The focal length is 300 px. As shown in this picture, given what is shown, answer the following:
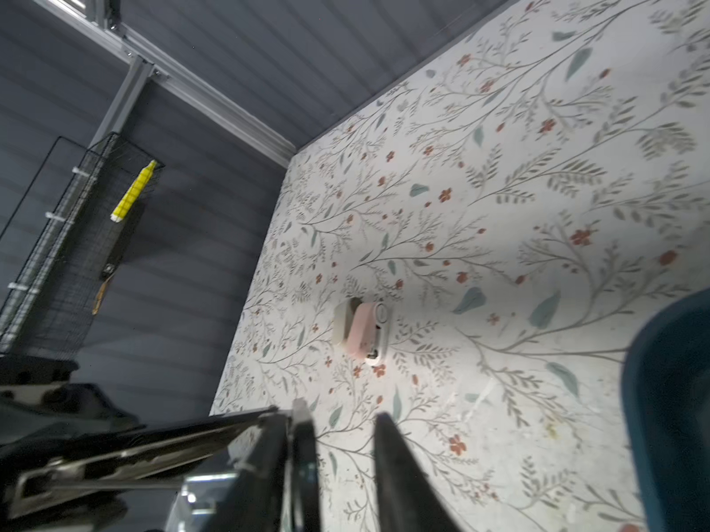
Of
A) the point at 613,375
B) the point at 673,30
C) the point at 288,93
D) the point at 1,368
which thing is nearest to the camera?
the point at 1,368

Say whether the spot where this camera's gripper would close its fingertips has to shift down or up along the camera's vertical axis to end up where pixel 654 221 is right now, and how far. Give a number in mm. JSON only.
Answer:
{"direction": "up", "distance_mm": 76}

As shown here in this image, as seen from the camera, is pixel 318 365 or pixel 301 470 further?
pixel 318 365

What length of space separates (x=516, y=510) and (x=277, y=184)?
30.99 inches

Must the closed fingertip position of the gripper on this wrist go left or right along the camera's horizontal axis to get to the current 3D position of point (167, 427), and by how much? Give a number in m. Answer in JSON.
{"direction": "left", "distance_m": 0.076}

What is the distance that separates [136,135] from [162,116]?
75mm

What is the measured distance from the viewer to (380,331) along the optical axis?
0.350 m

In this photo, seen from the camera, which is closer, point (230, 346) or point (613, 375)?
point (613, 375)

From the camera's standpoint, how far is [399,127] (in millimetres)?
469

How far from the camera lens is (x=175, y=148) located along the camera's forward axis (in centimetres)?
65.5

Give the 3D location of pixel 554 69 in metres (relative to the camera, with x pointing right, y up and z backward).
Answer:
(0.194, 0.181, -0.306)

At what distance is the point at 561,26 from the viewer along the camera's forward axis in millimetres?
317

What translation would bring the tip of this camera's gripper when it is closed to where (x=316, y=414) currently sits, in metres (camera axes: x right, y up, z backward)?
(-0.043, -0.133, -0.296)

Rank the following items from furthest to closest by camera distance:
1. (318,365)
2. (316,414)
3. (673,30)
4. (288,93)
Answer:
(288,93), (318,365), (316,414), (673,30)

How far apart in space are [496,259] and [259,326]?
1.538ft

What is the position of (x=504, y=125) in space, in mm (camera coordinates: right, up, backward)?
(157, 140, -327)

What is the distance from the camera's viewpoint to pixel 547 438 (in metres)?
0.216

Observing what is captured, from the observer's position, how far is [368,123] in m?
0.543

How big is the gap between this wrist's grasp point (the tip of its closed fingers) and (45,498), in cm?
11.0

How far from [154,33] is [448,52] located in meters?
0.583

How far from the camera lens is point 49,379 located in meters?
0.164

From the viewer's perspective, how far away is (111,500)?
0.116 m

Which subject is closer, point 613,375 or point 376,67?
point 613,375

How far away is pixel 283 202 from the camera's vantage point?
2.395 feet

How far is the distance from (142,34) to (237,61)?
0.674 feet

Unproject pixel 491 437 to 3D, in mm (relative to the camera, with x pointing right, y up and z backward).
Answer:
(103, -123, -240)

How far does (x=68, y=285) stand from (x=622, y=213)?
2.569 feet
